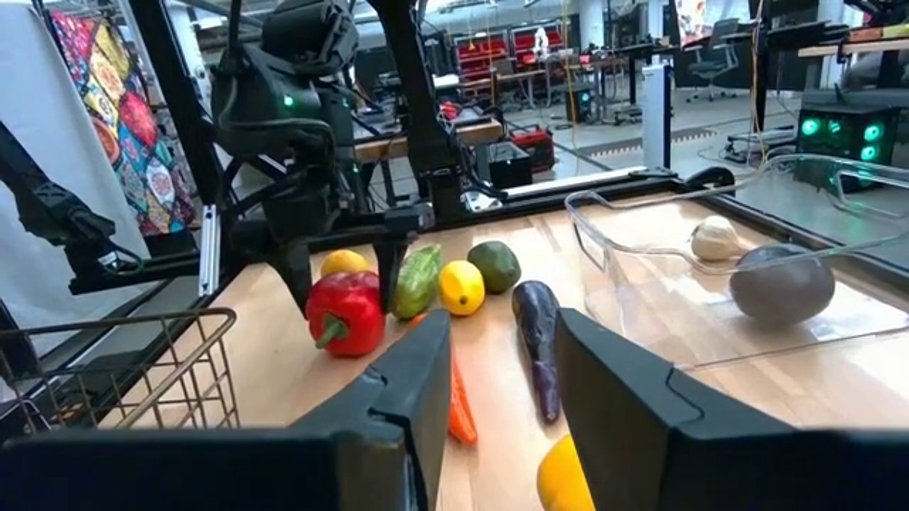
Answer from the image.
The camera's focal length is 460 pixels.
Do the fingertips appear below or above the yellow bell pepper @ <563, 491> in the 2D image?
above

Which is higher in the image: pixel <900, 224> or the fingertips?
pixel <900, 224>

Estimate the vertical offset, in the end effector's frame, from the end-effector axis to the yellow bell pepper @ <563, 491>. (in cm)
down 11.7

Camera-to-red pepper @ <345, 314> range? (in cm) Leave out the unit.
41.7

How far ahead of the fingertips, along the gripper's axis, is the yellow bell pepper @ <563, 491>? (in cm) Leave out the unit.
6.2

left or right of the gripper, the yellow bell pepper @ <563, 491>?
right

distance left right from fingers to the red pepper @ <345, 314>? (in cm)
left 10.8

